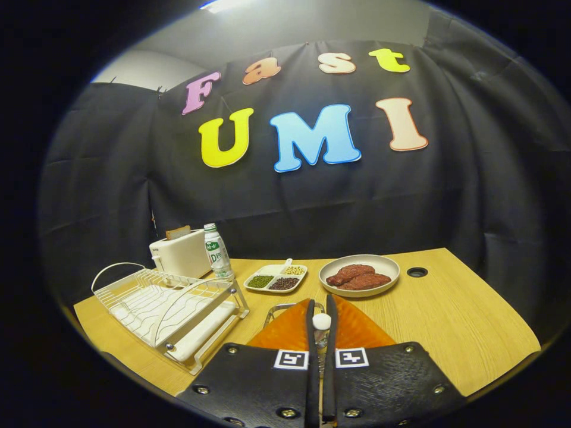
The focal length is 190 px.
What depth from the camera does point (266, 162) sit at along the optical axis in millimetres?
792

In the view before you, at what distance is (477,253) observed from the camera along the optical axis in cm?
49.2

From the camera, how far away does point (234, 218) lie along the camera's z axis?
862mm

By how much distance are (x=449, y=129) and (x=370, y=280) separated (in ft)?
2.558

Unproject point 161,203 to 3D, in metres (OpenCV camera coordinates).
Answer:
(-0.751, -0.078, 0.992)

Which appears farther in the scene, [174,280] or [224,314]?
[174,280]

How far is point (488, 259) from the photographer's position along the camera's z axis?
421mm

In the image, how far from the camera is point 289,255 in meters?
0.804

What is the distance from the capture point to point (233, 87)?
2.659 feet

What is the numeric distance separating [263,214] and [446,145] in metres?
0.847

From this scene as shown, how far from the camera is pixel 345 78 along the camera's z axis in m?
0.652

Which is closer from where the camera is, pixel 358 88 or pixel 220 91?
pixel 358 88

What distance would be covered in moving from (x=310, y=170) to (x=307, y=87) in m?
0.467

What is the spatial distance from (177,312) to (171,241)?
0.241 metres

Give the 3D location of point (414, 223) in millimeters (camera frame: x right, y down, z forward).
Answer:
(491, 37, 628)

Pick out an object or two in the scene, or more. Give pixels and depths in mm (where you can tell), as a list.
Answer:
- white spoon [322,321]
- wooden table [461,321]: 170 mm
- orange plate [361,330]
- white toaster [178,255]: 509 mm
- white wire dish rack [167,303]
- water bottle [216,249]

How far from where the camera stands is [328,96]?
0.685m
